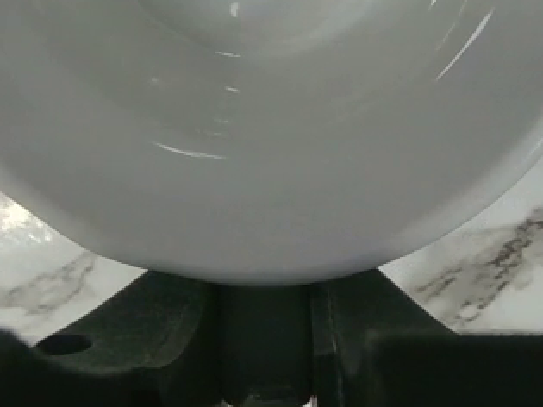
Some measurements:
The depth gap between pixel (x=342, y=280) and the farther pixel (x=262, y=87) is 3.9 cm.
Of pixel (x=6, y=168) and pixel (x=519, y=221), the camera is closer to pixel (x=6, y=168).
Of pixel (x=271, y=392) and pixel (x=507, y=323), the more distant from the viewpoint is pixel (x=507, y=323).
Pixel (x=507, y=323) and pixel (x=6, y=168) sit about 17.9 cm from each other.
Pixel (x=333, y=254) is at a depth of 9.3 cm.
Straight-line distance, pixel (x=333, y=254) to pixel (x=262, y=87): 5.6 cm.
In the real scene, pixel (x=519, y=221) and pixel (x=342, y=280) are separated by 12.6 cm, point to point.
